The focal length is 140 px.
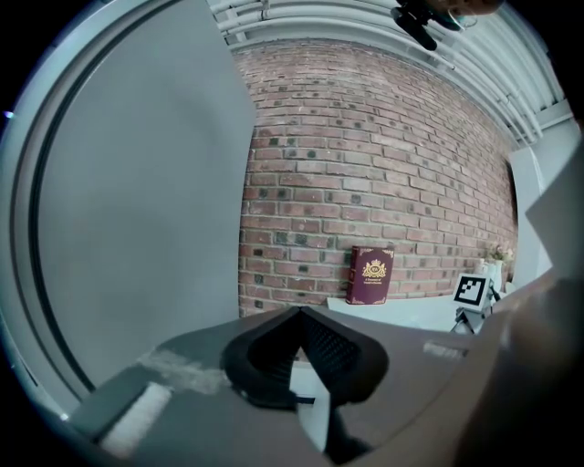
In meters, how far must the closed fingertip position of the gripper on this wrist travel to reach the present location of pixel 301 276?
0.428

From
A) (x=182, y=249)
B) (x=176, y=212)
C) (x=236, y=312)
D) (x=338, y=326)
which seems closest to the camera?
(x=338, y=326)

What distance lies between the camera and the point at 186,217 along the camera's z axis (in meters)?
0.234

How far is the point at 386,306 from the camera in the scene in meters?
0.432

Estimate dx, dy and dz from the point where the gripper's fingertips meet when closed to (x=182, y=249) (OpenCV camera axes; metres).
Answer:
(-0.230, -0.027, 0.120)

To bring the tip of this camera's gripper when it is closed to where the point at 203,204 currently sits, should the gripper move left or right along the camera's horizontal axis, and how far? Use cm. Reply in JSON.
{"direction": "left", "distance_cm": 21.8}

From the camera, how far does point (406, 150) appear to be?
460 mm

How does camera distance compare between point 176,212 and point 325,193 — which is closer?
point 176,212

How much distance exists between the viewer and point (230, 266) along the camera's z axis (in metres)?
0.422

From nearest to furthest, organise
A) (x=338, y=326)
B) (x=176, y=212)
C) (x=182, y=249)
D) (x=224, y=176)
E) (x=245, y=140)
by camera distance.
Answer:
1. (x=338, y=326)
2. (x=176, y=212)
3. (x=182, y=249)
4. (x=224, y=176)
5. (x=245, y=140)

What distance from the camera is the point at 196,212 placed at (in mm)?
260

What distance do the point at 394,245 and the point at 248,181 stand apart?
2.145 ft

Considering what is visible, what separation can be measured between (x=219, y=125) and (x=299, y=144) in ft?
1.089

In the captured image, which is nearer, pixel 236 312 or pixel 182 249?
pixel 182 249

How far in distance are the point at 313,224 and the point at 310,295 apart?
0.283 meters

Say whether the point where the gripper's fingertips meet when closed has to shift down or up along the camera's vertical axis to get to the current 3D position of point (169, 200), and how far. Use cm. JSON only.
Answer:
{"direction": "up", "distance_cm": 11.6}

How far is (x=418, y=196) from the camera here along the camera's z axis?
0.466 meters

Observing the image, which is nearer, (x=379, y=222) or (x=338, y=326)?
(x=338, y=326)

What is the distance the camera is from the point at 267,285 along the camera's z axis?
0.535m

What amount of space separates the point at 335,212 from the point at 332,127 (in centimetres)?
38.0

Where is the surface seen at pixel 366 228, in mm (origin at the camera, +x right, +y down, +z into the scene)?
(277, -30, 495)

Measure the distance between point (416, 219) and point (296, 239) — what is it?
52.3 cm

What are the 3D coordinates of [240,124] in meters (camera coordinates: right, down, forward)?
(-0.175, -0.363, 0.357)

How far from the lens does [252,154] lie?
1.718 feet

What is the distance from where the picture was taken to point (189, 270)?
0.814 feet

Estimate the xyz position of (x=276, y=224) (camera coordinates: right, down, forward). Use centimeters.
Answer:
(-7.2, -4.4, 52.5)

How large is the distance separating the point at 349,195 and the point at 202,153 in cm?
48.5
